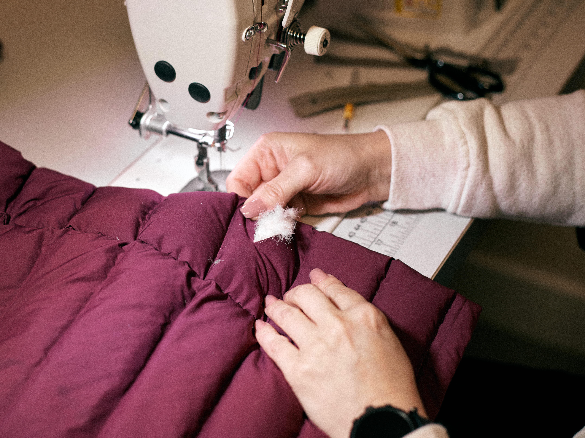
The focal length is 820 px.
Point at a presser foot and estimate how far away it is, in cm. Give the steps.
Pixel: (206, 174)
Endpoints: (197, 143), (210, 191)
Span in the image = sqrt((210 - 197)^2 + (191 - 143)^2) = 50 px
Real span: about 4.4 cm
Depth = focal length * real span / span in the image = 820 * 4.4 / 50 = 72.2 cm
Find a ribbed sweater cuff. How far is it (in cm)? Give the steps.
Pixel: (426, 165)
Endpoints: (425, 209), (426, 120)
Span in the image = sqrt((426 - 425)^2 + (209 - 120)^2) = 89 px
Real span: about 7.6 cm
Depth = focal length * real span / span in the image = 820 * 7.6 / 89 = 70.0 cm
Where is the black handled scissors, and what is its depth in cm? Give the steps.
Pixel: (440, 69)
Endpoints: (353, 21), (501, 91)
Span in the image = sqrt((501 - 353)^2 + (91 - 21)^2) = 164 px
Real span: about 17.1 cm
Depth = focal length * real span / span in the image = 820 * 17.1 / 164 = 85.5 cm
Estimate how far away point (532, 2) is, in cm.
99.5
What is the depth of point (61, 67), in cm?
89.2
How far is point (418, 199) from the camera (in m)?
0.71
